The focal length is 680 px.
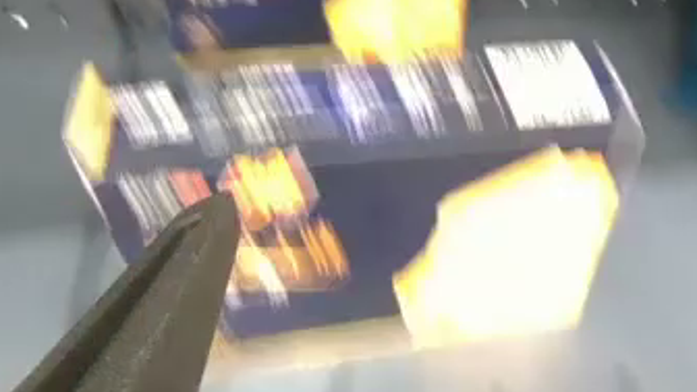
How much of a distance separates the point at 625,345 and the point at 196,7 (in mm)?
292

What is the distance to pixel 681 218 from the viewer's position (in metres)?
0.32

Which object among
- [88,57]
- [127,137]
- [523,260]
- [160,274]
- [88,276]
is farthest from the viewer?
[88,57]

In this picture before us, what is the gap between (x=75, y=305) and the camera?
0.992ft

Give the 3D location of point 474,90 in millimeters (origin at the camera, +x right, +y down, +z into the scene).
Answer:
(41, -34, 215)

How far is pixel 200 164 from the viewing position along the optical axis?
211 mm

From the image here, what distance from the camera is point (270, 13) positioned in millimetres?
395

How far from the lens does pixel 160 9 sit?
0.41 metres

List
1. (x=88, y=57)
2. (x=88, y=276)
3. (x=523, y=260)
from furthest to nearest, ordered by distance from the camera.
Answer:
1. (x=88, y=57)
2. (x=88, y=276)
3. (x=523, y=260)

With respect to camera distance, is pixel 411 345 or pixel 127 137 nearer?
pixel 127 137

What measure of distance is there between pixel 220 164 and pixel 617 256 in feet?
0.62

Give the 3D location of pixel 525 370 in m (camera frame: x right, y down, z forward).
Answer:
(0.071, 0.070, 0.260)

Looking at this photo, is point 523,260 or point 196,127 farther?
point 523,260

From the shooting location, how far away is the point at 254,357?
275 millimetres

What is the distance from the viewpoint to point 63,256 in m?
0.32

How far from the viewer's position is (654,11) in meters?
0.45

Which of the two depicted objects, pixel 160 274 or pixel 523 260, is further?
pixel 523 260

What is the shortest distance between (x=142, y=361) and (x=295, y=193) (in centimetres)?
13.8

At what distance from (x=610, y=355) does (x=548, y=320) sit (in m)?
0.03

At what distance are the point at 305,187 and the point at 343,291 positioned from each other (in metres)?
0.05

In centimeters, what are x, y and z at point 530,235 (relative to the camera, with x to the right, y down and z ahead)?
(6.9, 1.5, 24.7)

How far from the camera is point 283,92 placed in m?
0.22
